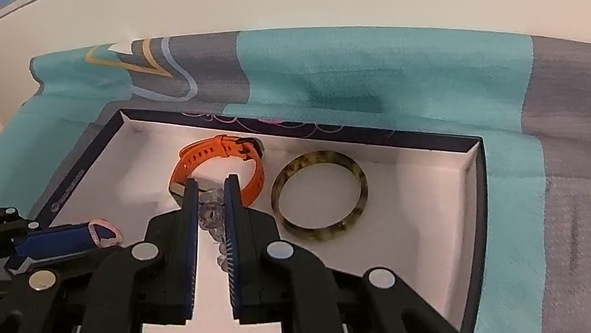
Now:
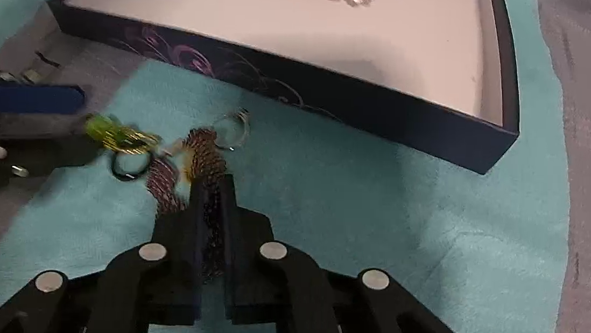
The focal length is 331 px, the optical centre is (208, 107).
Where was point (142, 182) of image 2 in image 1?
out of view
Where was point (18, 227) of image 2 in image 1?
out of view
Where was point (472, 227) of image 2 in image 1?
out of view
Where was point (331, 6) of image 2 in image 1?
hidden
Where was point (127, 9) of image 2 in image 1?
hidden
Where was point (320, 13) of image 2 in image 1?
hidden
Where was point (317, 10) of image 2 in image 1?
hidden
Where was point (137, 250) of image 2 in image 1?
on the gripper
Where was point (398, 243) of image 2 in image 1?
out of view
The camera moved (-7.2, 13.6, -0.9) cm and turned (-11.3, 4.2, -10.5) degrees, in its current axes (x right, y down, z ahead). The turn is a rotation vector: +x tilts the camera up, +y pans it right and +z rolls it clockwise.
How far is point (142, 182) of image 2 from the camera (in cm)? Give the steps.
Match in image 1: out of view, so can't triangulate
Depth ≈ 14.5 cm
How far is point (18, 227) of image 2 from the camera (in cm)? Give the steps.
Match in image 1: out of view, so can't triangulate
Depth ≈ 14.0 cm
